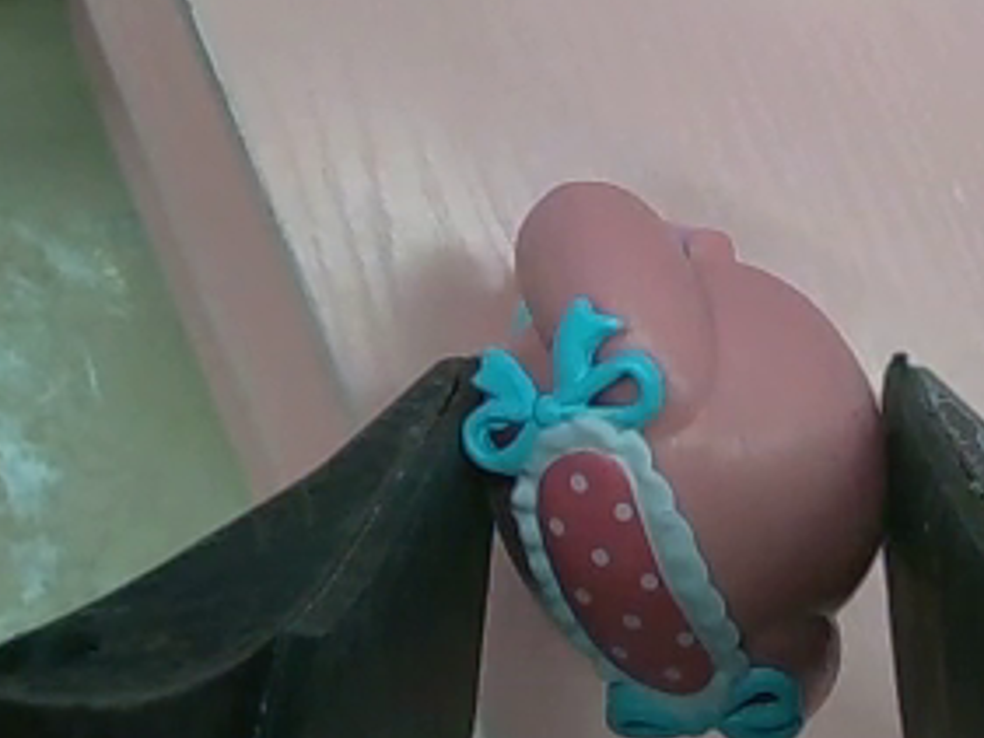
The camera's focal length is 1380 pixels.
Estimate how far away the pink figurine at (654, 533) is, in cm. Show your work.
Actual span ~ 4.5 cm
Endpoints: (606, 696), (738, 257)
Span in the image = sqrt((738 - 606)**2 + (696 - 257)**2) = 458 px
Distance from the camera = focal length * actual span / span in the image = 1380 * 4.5 / 458 = 13.6 cm
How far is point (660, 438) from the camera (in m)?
0.124
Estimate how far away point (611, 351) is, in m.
0.127
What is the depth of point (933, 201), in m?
0.198
